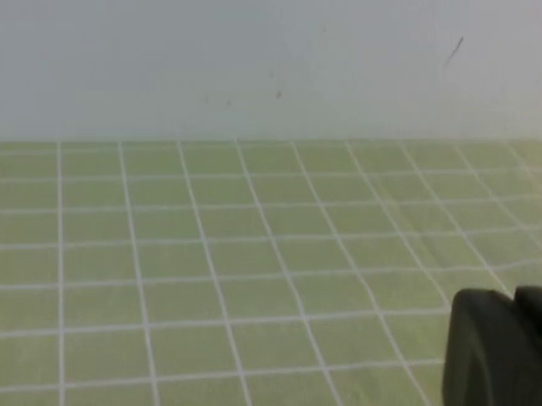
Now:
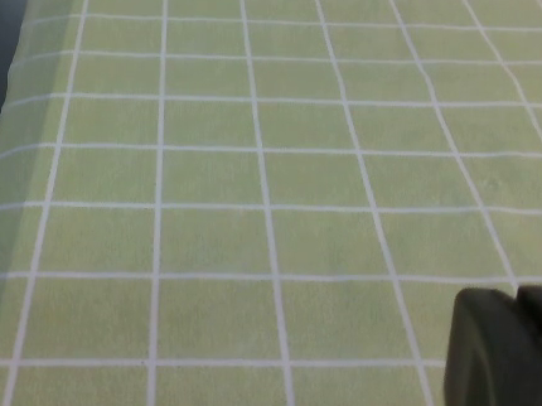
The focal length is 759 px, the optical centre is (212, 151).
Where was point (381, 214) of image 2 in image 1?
out of view
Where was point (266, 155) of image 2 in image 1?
[160, 387]
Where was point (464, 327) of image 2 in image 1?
on the gripper
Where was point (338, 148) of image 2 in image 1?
[223, 373]
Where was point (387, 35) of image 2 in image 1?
[259, 251]
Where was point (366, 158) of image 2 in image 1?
[248, 382]
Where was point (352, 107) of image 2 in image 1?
[233, 329]
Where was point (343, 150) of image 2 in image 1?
[228, 375]
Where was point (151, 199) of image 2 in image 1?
out of view
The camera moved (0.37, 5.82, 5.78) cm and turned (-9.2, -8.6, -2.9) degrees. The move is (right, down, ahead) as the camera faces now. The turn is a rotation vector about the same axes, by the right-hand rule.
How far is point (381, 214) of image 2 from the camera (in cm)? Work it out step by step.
Match in image 1: out of view, so can't triangulate
Depth ≈ 34.1 cm
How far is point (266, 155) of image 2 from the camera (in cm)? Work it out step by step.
Match in image 1: (160, 387)
Lens distortion: small
Without the rotation = (160, 387) rotated by (9.2, 8.6, 2.9) degrees = (266, 259)
Parallax in y = 259 − 155 = 104 px
Pixels from centre = 259 − 151 = 108 px
Depth = (focal length × move down − pixels from centre × move ahead) ÷ parallax = (759 × 5.82 − 108 × 5.78) ÷ 104 = (4417.38 − 624.24) ÷ 104 = 3793.14 ÷ 104 = 36.5 cm
